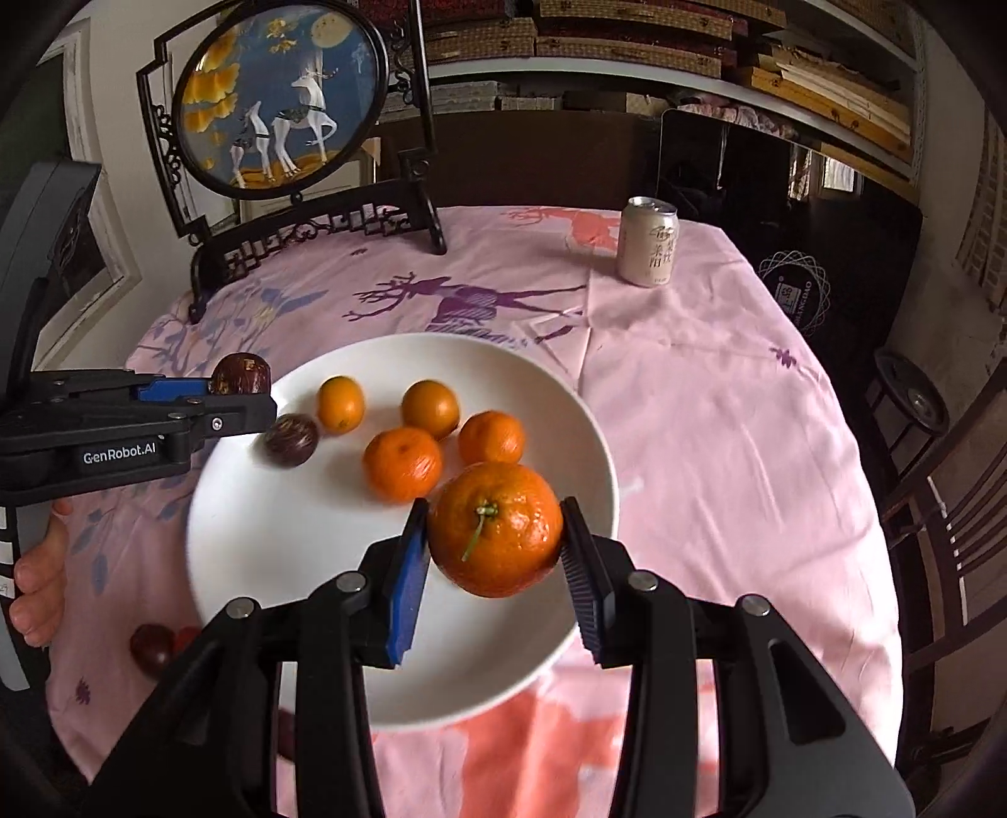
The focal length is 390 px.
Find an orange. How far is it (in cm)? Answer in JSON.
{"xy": [495, 523], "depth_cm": 9.7}
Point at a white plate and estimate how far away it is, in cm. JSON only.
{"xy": [270, 532], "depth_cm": 20.4}
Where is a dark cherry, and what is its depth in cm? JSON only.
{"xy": [291, 438], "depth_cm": 22.7}
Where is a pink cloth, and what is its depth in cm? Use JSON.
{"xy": [742, 484], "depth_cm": 21.1}
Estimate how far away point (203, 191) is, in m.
0.952
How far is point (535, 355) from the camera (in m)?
0.301
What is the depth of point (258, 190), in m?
0.388
